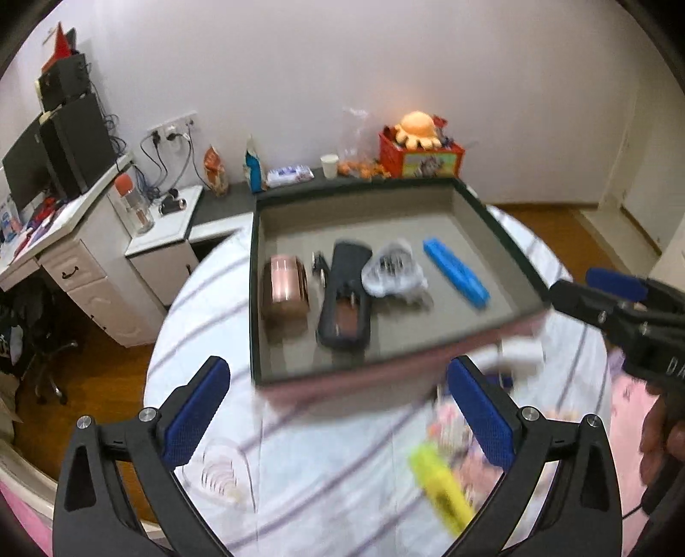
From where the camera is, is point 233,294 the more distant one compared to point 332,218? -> Nope.
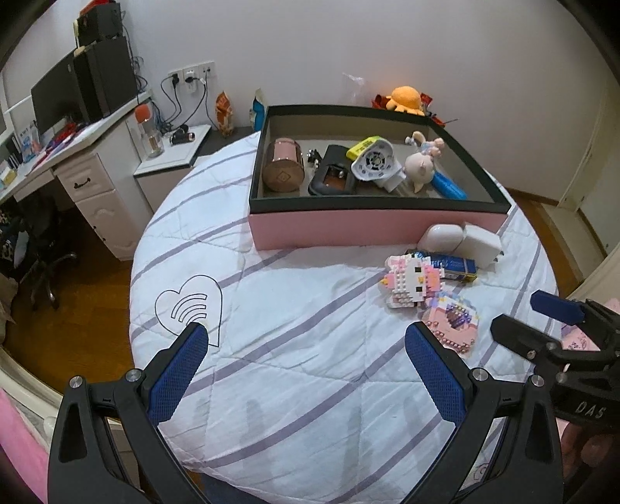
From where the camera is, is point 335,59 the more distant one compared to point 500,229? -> Yep.
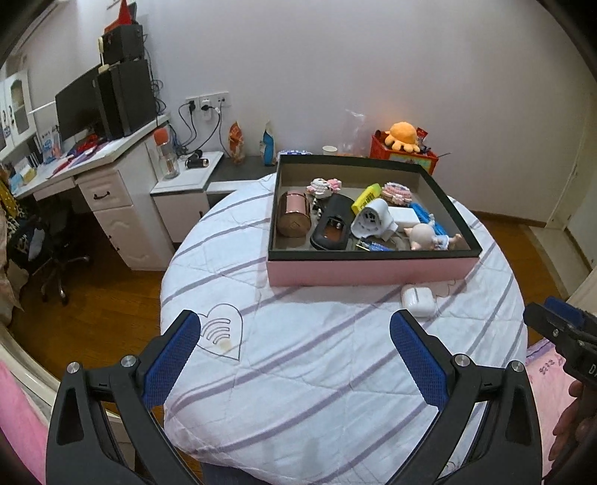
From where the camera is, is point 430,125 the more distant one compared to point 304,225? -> Yep.
